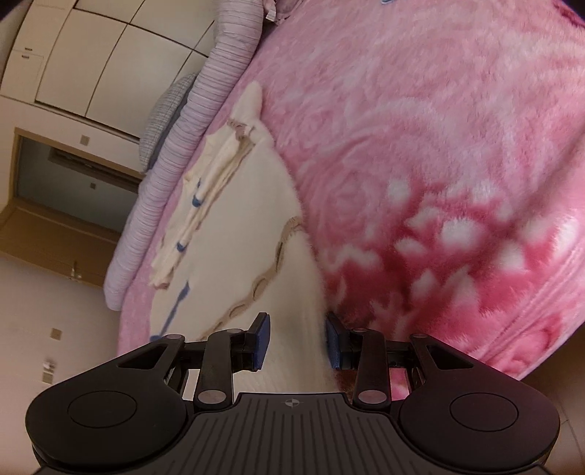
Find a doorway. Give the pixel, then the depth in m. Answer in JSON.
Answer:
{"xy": [70, 190], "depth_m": 2.806}

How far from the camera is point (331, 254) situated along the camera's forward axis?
176 millimetres

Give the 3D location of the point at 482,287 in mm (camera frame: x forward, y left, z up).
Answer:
(98, -84, -15)

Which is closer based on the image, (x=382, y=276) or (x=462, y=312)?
(x=462, y=312)

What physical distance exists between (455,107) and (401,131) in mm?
42

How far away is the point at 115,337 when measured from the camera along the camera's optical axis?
1837 millimetres

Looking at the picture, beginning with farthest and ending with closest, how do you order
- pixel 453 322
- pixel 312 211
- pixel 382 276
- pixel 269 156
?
pixel 269 156
pixel 312 211
pixel 382 276
pixel 453 322

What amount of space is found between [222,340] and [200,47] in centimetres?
232.2

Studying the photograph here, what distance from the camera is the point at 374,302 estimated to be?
141mm

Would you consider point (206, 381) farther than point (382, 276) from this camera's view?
No

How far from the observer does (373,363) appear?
74mm

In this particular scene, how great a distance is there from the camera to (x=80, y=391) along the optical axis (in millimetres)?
47

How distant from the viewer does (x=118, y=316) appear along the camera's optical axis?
197.6cm

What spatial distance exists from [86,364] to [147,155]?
1718 mm

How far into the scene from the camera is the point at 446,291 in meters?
0.112

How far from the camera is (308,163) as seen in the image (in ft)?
0.785

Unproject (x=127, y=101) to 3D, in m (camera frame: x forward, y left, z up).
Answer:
(1.671, 1.352, 1.243)

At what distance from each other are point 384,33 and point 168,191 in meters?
0.854
